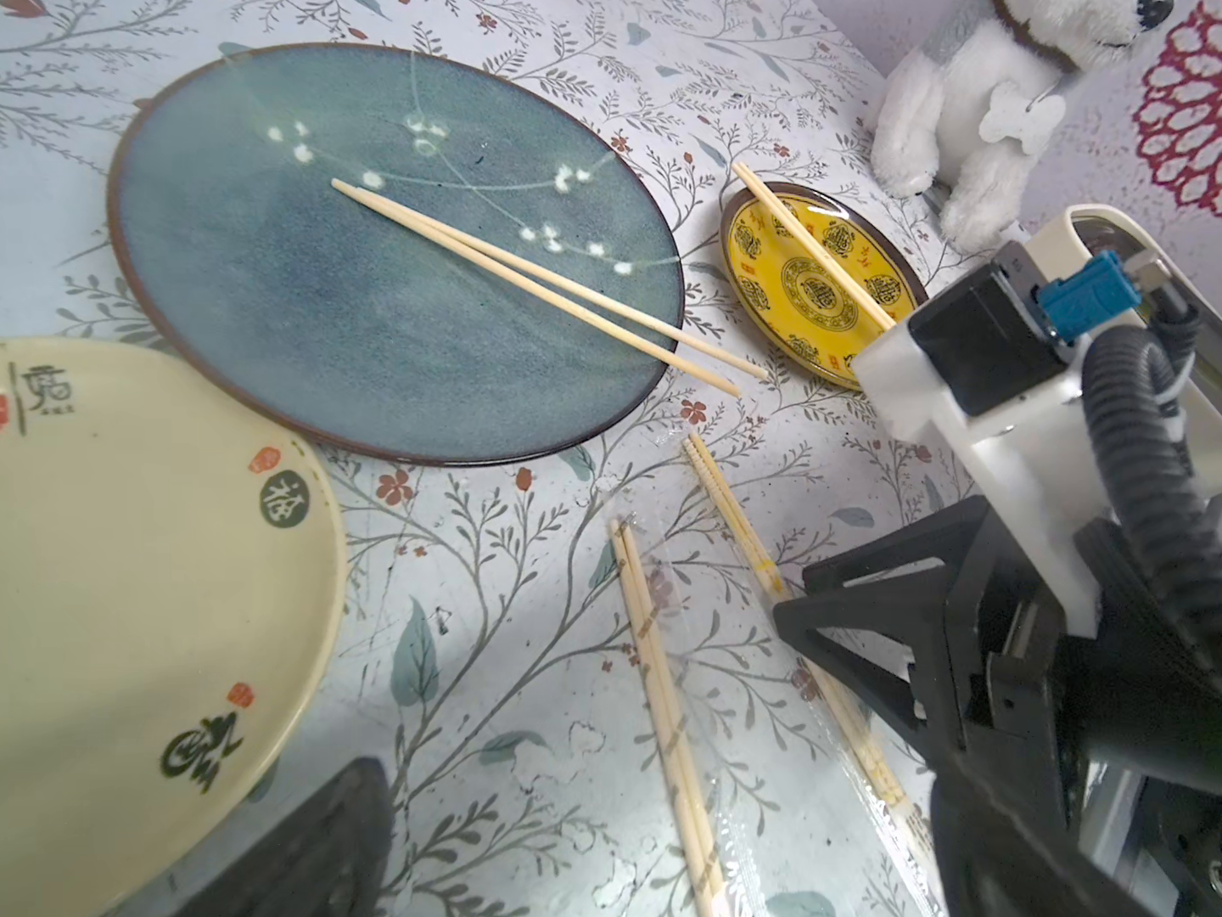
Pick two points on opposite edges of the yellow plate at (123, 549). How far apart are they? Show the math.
Physical size ≈ 13.9 cm
Edges: (122, 345), (122, 897)
Size in the image = 897 - 345 = 552 px
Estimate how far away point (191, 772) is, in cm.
14.5
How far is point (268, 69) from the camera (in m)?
0.23
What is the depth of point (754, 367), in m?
0.28
